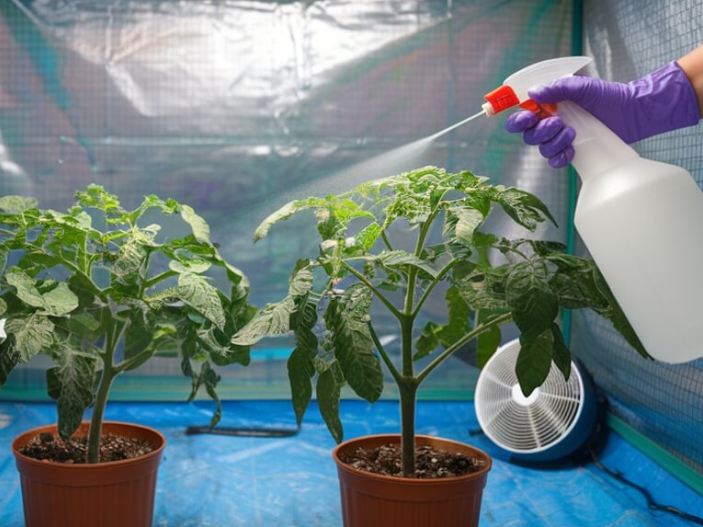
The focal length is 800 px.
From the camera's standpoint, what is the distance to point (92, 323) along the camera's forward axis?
5.41ft

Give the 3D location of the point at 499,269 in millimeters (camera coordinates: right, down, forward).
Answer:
(270, 10, 1484)

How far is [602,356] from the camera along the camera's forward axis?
271cm

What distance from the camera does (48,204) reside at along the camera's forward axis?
279 cm

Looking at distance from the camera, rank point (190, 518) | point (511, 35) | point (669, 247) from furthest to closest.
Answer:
point (511, 35)
point (190, 518)
point (669, 247)

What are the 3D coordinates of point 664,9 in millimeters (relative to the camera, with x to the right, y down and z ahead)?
(893, -727, 2316)

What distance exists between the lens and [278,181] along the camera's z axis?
9.39ft

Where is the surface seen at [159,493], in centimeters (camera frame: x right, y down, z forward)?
(-52, 62, 217)

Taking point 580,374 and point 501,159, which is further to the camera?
point 501,159

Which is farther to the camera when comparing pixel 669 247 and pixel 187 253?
pixel 187 253

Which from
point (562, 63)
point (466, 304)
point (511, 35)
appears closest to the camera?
point (562, 63)

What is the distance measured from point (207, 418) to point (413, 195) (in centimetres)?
158

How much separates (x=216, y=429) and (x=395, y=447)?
3.29ft

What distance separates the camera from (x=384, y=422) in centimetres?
279

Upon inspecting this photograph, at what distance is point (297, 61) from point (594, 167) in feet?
6.08

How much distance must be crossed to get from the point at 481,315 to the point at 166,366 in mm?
1528

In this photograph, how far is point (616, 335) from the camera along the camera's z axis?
2.55 meters

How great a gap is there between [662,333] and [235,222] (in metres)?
1.96

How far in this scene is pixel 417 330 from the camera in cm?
286

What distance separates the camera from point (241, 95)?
9.30 ft

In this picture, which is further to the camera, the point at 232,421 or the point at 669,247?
the point at 232,421

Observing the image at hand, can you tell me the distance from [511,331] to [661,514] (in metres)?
0.95

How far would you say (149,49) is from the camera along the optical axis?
2794 millimetres
